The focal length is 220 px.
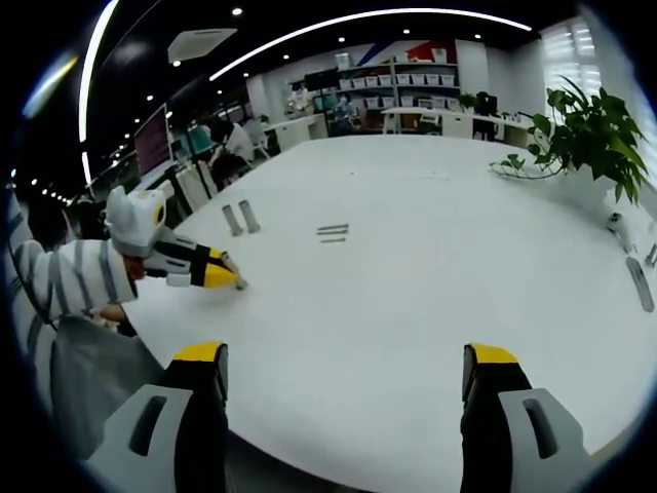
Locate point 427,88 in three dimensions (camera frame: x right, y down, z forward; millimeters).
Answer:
(1960, -3589, 3523)

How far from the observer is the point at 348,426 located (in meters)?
0.141

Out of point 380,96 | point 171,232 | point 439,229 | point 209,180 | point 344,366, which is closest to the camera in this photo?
point 344,366

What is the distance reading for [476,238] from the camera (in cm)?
29.1

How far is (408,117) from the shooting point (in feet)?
13.121

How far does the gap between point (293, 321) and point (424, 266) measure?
178 millimetres

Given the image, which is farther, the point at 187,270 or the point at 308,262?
the point at 308,262

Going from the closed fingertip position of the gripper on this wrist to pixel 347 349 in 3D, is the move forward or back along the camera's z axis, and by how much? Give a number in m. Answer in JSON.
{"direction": "forward", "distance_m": 0.076}

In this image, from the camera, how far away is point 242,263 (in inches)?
13.32

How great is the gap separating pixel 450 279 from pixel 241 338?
262 millimetres

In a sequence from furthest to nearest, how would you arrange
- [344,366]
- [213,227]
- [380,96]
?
[380,96], [213,227], [344,366]

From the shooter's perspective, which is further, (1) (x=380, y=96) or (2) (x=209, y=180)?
(1) (x=380, y=96)

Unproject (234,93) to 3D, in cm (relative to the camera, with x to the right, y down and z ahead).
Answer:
(-280.3, -425.1, 424.4)

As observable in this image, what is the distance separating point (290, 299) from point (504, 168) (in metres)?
0.658

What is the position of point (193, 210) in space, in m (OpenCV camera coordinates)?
(-1.415, -0.407, 1.765)

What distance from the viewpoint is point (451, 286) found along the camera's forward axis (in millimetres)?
236

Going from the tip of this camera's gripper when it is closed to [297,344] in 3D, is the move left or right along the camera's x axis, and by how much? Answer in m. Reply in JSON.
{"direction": "left", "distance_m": 0.048}

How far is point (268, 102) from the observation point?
481.7cm

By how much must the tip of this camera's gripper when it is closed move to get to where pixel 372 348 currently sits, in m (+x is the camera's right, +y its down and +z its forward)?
(0.029, 0.033, 0.072)

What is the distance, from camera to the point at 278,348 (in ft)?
0.694

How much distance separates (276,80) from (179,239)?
636.4cm

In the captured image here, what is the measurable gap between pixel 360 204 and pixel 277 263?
0.658ft

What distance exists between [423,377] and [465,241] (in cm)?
21.4

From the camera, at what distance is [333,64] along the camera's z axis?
3.809 metres

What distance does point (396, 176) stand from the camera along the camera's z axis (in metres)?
0.516

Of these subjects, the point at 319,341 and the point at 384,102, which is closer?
the point at 319,341

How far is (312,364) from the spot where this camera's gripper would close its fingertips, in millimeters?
89
